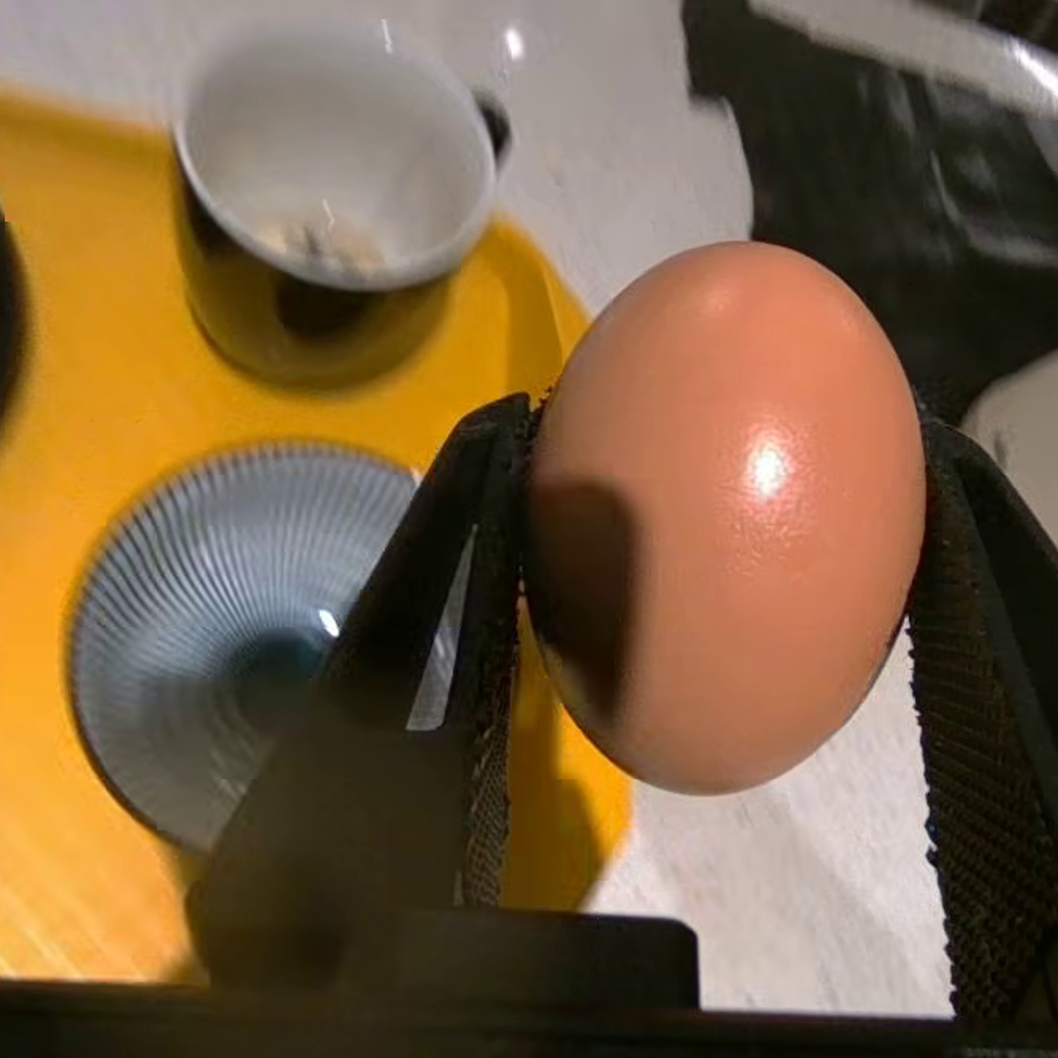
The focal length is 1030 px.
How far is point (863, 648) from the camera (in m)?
0.11
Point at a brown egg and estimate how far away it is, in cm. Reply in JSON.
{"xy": [729, 442], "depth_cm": 10.0}
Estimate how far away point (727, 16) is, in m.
0.49
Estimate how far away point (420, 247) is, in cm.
33.1
